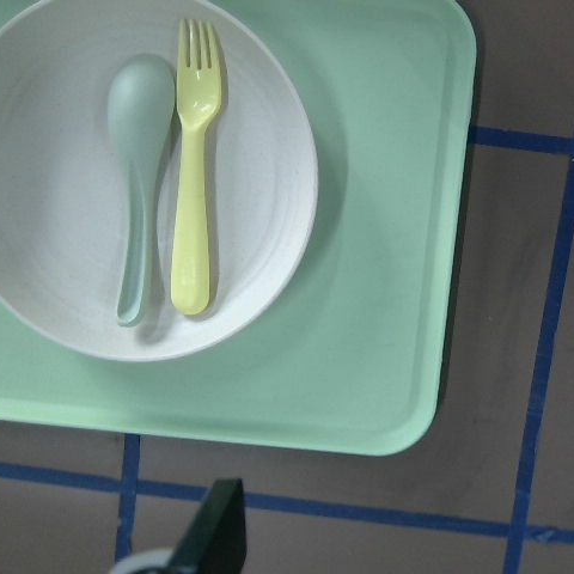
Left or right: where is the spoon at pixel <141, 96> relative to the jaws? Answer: left
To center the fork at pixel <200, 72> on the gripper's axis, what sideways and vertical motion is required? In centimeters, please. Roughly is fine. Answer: left by 10 cm / up by 16 cm
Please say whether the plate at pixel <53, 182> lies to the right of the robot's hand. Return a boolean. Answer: false
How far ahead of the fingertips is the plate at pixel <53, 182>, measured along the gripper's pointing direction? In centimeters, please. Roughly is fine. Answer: approximately 16 cm
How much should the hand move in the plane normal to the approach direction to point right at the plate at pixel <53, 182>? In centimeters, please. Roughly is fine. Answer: left by 19 cm / up by 10 cm
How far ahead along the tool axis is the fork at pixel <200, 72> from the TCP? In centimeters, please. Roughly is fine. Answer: approximately 16 cm
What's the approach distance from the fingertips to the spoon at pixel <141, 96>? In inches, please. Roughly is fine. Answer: approximately 6 in
